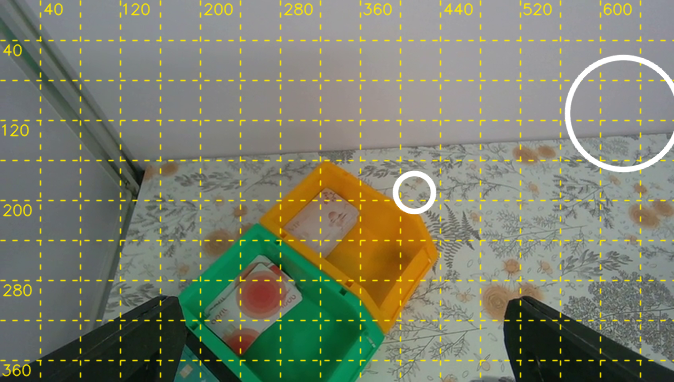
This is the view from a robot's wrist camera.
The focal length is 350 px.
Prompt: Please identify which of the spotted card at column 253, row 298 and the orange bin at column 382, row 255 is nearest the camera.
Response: The spotted card

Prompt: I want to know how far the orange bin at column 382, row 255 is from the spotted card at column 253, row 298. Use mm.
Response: 171 mm

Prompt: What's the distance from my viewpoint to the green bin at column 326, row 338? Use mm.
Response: 388 mm

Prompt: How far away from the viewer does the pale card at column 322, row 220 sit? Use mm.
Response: 429 mm

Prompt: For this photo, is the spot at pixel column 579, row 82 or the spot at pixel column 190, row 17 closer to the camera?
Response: The spot at pixel column 190, row 17

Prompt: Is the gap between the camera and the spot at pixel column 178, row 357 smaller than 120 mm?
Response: Yes

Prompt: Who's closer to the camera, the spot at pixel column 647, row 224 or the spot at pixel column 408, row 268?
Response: The spot at pixel column 408, row 268

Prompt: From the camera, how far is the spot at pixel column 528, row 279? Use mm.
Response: 435 mm

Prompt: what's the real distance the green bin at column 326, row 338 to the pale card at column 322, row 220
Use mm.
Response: 136 mm

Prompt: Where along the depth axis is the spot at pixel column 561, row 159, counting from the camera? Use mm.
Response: 558 mm

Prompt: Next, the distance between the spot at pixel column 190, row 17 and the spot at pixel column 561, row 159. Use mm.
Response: 574 mm

